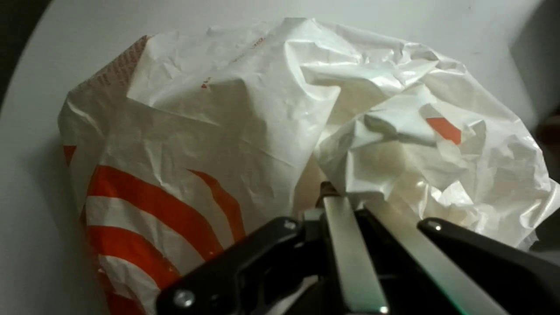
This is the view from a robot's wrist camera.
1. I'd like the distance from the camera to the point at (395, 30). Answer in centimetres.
About 29.6 cm
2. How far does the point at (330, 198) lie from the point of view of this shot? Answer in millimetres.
About 147 mm
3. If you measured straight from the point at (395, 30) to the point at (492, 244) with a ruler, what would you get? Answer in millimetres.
About 240 mm
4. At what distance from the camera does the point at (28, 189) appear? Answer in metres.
About 0.324 m
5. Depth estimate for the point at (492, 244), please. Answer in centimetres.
About 11.0 cm
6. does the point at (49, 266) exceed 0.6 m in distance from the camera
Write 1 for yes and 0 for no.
0
